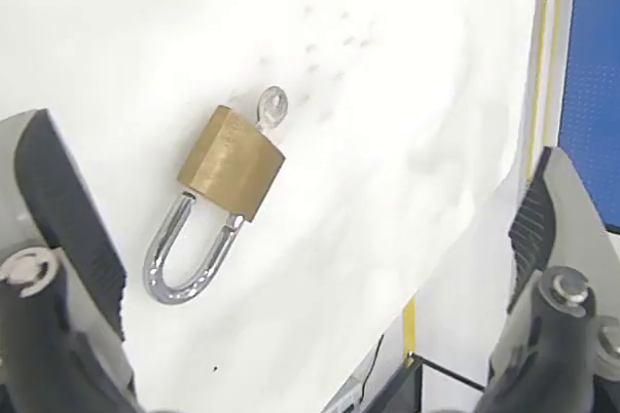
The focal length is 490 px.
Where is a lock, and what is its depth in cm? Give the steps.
Position in the image: (229, 165)
Opposite edges: (160, 301), (273, 87)
Size in the image = sqrt((273 - 160)^2 + (301 - 87)^2) = 242 px
Real size: about 9.9 cm
Depth = focal length * real size / size in the image = 490 * 9.9 / 242 = 20.0 cm
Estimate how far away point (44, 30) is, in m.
0.136
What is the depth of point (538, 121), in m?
3.298
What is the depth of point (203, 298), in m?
0.215
